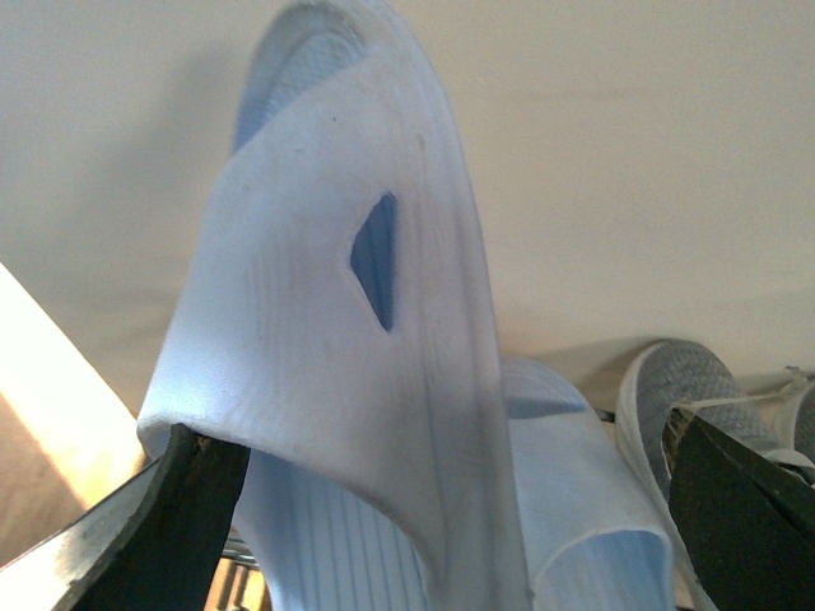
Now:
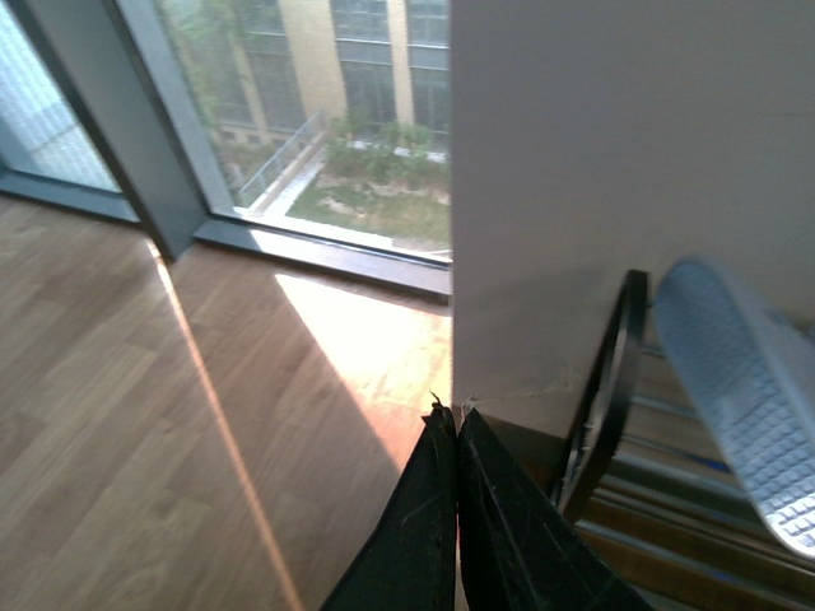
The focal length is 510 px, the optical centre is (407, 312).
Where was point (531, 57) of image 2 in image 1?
out of view
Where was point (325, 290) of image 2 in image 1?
out of view
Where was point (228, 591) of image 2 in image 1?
out of view
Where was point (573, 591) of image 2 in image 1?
on the gripper
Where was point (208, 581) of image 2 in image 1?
out of view
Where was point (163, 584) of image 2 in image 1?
out of view
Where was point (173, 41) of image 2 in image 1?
out of view
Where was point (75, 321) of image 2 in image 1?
out of view
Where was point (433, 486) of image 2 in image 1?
on the gripper
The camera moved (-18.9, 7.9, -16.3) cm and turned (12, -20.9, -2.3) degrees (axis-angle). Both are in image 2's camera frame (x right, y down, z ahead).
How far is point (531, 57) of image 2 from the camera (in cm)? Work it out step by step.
In image 1: out of view, so can't triangulate
Depth ~ 38.0 cm
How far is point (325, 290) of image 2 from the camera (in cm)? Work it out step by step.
In image 1: out of view, so can't triangulate
Depth ~ 126.0 cm
